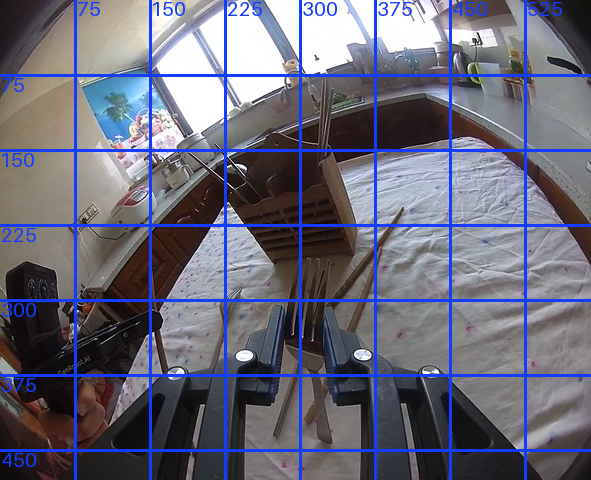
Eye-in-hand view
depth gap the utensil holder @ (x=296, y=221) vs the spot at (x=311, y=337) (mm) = 191
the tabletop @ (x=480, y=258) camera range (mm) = 212
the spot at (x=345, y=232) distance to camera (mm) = 294
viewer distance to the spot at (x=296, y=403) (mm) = 194
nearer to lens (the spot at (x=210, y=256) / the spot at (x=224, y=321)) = spot at (x=224, y=321)
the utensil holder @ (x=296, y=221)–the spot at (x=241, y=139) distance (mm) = 1906
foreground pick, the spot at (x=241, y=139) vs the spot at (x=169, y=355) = spot at (x=169, y=355)
